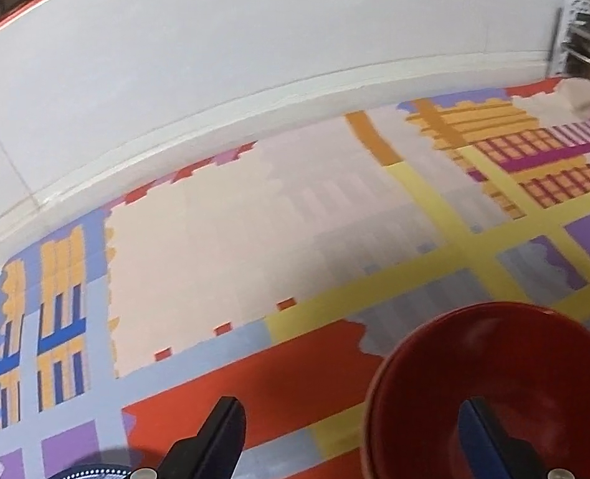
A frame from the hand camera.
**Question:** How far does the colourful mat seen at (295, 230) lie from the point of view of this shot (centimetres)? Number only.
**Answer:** 31.2

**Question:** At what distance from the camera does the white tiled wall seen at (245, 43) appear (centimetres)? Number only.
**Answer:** 34.0

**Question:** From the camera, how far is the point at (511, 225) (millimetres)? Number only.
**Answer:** 284

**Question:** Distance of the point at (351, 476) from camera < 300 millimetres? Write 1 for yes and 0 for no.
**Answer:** 1

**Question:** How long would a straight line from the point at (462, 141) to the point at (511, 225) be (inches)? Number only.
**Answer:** 5.1

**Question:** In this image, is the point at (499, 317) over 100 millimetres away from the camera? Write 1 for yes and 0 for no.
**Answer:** 1

